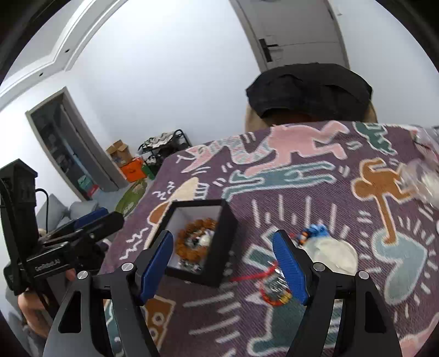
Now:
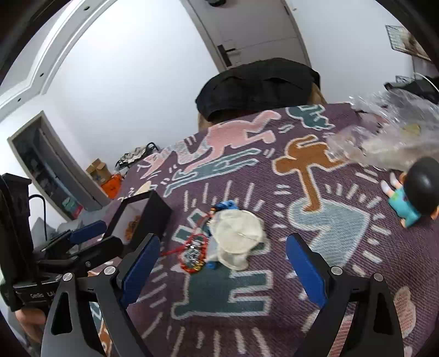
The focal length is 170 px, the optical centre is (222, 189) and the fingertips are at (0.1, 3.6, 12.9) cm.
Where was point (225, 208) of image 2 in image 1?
[318, 234]
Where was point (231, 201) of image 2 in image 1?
[322, 225]
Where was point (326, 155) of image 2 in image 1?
[396, 185]
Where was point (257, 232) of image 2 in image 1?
[352, 265]
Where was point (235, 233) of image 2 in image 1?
[333, 264]
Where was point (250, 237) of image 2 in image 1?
[345, 269]
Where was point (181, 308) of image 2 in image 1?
[262, 344]
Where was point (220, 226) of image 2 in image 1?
[317, 256]
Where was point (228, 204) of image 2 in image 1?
[319, 229]
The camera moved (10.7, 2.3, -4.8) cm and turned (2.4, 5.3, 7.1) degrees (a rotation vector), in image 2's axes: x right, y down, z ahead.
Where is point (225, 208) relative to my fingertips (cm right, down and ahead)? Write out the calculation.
Match in image 1: (318, 234)
Lens distortion: too large to triangulate
Depth ≈ 24.5 cm
Right of the camera ≈ 0.5 cm
Down from the camera ≈ 2.9 cm
From the fingertips = (right, down, depth) - fingertips = (0.5, 2.9, 24.5) - (0.1, 3.6, 12.9) = (0.4, -0.7, 11.6) cm
Is that point where the fingertips would close? no
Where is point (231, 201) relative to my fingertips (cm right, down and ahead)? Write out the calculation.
Match in image 1: (322, 225)
Lens distortion: too large to triangulate
Depth ≈ 24.8 cm
Right of the camera = (x - centre x) · depth / focal length = (231 - 222) · 24.8 / 170 = 1.3 cm
Down from the camera = (y - centre y) · depth / focal length = (201 - 189) · 24.8 / 170 = 1.8 cm
From the fingertips = (right, down, depth) - fingertips = (1.3, 1.8, 24.8) - (0.1, 3.6, 12.9) = (1.2, -1.8, 11.9) cm
Is that point where the fingertips would close? no
